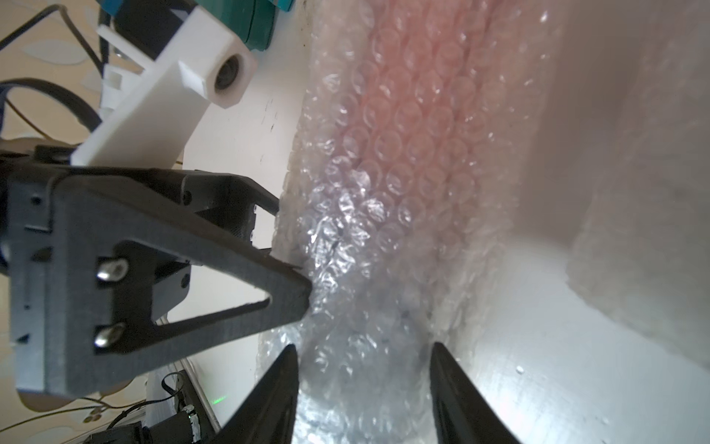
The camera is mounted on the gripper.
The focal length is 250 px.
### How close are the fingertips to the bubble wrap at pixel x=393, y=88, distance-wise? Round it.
roughly 9 cm

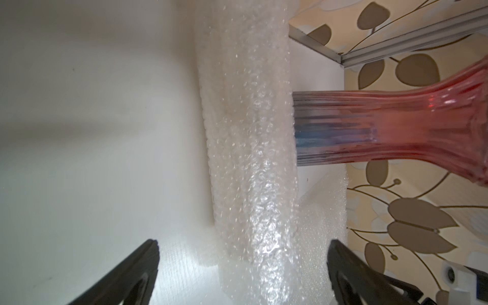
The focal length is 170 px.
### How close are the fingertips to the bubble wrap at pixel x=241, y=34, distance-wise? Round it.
roughly 16 cm

